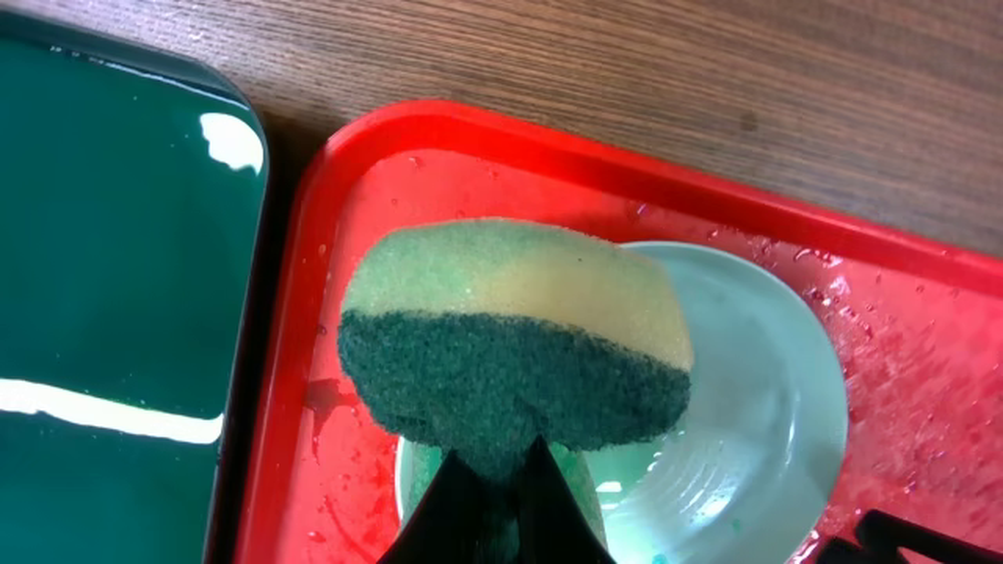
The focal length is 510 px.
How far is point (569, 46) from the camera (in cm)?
18.1
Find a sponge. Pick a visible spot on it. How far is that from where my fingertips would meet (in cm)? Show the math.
Where the fingertips would meet: at (498, 463), depth ≈ 9.5 cm
Sponge: at (513, 339), depth ≈ 7.8 cm
Forward = object depth − fingertip depth = 7.8 − 9.5 = -1.7 cm
Right of the fingertips ≈ 0.2 cm
Down from the fingertips ≈ -2.5 cm
Total distance = √(forward² + right² + down²) = √((-1.7)² + 0.2² + (-2.5)²) = 3.0 cm
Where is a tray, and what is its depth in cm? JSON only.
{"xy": [433, 162], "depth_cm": 18.2}
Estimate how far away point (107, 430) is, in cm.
19.2
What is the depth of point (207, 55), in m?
0.168
